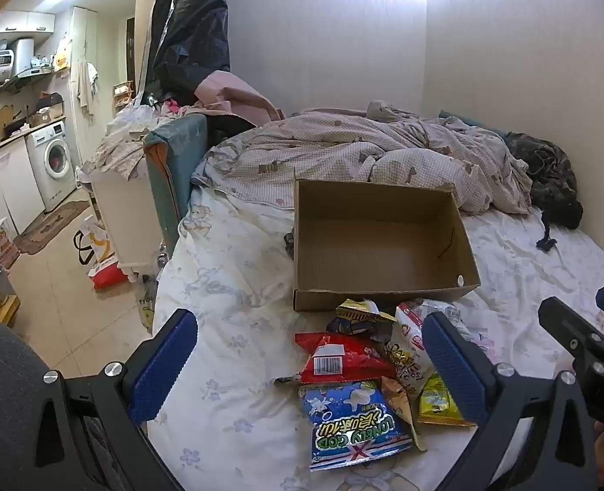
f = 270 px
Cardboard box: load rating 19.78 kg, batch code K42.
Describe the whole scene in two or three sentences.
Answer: The view looks over a bed with a pale floral sheet and crumpled bedding pushed to the far end. Gripper arms reach in from both sides around some shiny packets. A tiled floor and a kitchen area can be seen off to the left.
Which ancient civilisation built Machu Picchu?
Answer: The Inca built Machu Picchu.
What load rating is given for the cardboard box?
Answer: 19.78 kg
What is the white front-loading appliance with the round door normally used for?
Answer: It is used for washing clothes.
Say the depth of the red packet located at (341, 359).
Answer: Roughly 270 millimeters.
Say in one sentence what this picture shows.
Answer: An open box and a pile of colourful packets lie on a bed, with black gripper jaws on either side of the view.
